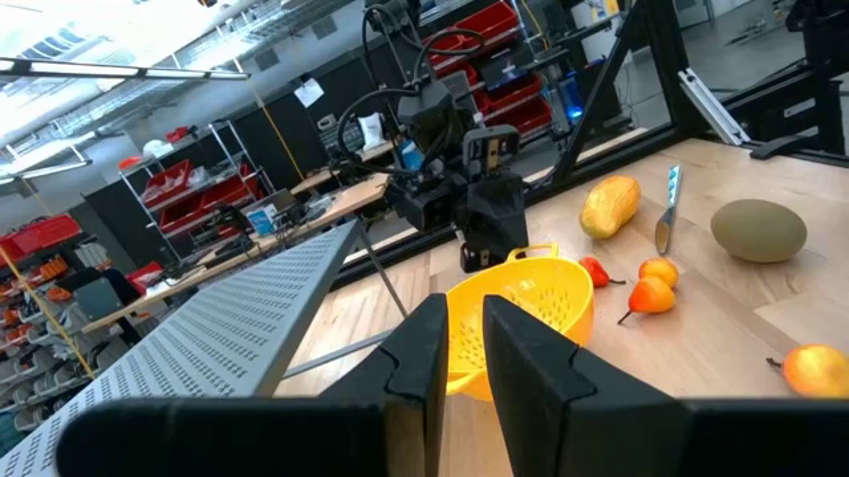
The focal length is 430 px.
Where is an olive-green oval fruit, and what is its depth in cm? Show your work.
Pixel: (759, 229)
Edge pixels: (755, 261), (762, 201)
Span in pixels = sqrt((762 - 755)^2 + (261 - 201)^2) = 60 px
True span ≈ 5.2 cm
Distance from the camera = focal length * true span / span in pixels = 430 * 5.2 / 60 = 37.3 cm
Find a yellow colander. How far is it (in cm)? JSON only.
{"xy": [544, 282], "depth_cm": 38.9}
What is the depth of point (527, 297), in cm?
40.0
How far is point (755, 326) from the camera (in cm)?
31.0
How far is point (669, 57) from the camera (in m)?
0.67
